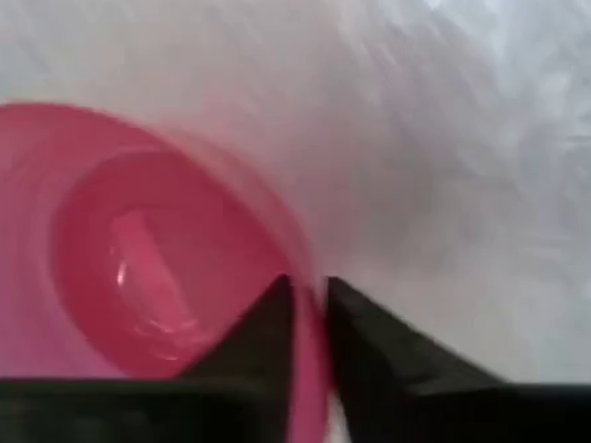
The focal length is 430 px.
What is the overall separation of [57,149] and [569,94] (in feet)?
0.430

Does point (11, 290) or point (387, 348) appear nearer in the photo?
point (387, 348)

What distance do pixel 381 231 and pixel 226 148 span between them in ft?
0.163

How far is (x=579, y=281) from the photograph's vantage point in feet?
0.367

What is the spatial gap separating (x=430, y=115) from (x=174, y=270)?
0.262ft

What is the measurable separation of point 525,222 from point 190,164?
8.7 centimetres

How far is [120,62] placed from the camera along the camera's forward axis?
124mm

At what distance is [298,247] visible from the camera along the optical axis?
11.8cm

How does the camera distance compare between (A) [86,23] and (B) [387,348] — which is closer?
(B) [387,348]

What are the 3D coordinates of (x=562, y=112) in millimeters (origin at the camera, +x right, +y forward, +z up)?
(61, 102, 25)

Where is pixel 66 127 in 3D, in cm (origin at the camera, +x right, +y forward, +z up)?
(-6.5, 11.7, 2.7)

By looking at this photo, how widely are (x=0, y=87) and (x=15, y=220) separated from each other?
0.049 metres

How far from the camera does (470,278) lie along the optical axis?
0.118 m

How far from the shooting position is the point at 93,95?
0.129 meters

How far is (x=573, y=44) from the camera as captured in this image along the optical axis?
0.097 m

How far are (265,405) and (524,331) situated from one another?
9.6 cm

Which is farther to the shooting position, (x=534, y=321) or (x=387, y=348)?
(x=534, y=321)

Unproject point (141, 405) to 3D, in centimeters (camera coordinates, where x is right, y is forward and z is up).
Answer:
(-1.2, 3.4, -1.5)

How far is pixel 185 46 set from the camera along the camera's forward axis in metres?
0.118

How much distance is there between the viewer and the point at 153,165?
0.372 feet

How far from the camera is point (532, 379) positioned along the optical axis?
12.1 centimetres
